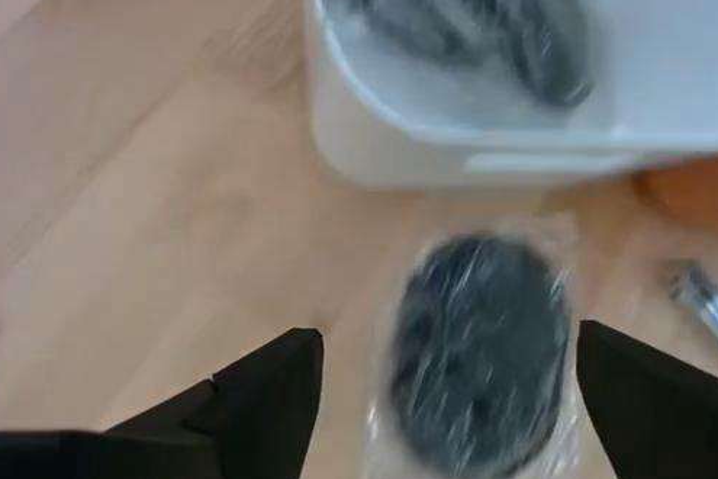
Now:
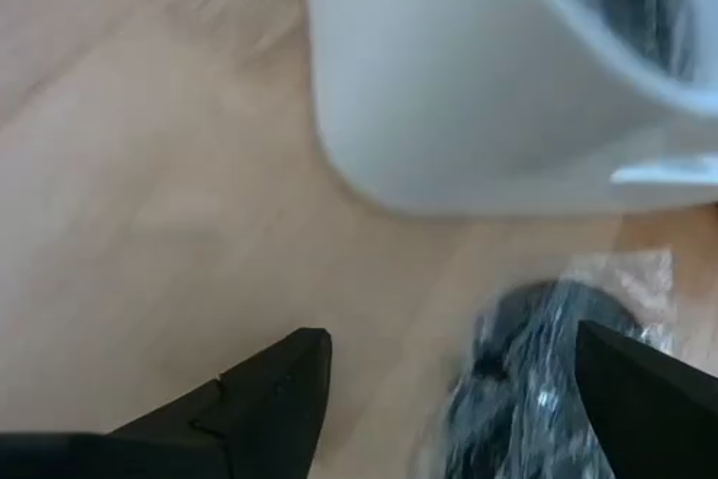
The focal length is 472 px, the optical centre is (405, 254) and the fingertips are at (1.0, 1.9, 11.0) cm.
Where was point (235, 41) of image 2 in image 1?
[259, 79]
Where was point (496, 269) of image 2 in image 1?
[439, 225]
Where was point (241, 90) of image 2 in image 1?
[261, 111]
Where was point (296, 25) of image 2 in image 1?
[297, 63]
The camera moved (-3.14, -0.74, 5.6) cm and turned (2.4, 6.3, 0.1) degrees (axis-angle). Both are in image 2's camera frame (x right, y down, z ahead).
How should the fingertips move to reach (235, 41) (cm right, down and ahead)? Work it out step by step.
Same point in image 1: (259, 79)
Lens distortion: small
Corrected for the turn = (259, 79) rotated by (-2.4, -6.3, -0.1) degrees = (202, 95)
Disparity in y = 95 − 41 = 54 px
Pixels from centre = 95 − 254 = -159 px
Depth = (focal length × move down − pixels from centre × move ahead) / disparity = (472 × (-0.74) − (-159) × 5.6) / 54 = (-349.28 − (-890.4)) / 54 = 541.12 / 54 = 10.0 cm
Right of the camera = (x − centre x) × depth / focal length = (235 − 405) × 10.0 / 472 = -3.6 cm
Down from the camera = (y − centre y) × depth / focal length = (41 − 254) × 10.0 / 472 = -4.5 cm
From the fingertips = (right, down, depth) − fingertips = (-3.6, -4.5, 10.0) − (1.0, 1.9, 11.0) = (-4.6, -6.4, -1.0) cm
Between the fingers? no
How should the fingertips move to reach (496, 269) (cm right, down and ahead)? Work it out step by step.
Same point in image 1: (439, 225)
Lens distortion: small
Corrected for the turn = (439, 225) rotated by (-2.4, -6.3, -0.1) degrees = (387, 245)
Disparity in x = 387 − 496 = -109 px
Pixels from centre = 387 − 405 = -18 px
Depth = (focal length × move right − pixels from centre × move ahead) / disparity = (472 × (-3.14) − (-18) × 5.6) / (-109) = (-1482.08 − (-100.8)) / (-109) = -1381.28 / (-109) = 12.7 cm
Right of the camera = (x − centre x) × depth / focal length = (496 − 405) × 12.7 / 472 = 2.4 cm
Down from the camera = (y − centre y) × depth / focal length = (269 − 254) × 12.7 / 472 = 0.4 cm
From the fingertips = (right, down, depth) − fingertips = (2.4, 0.4, 12.7) − (1.0, 1.9, 11.0) = (1.4, -1.5, 1.7) cm
Between the fingers? no
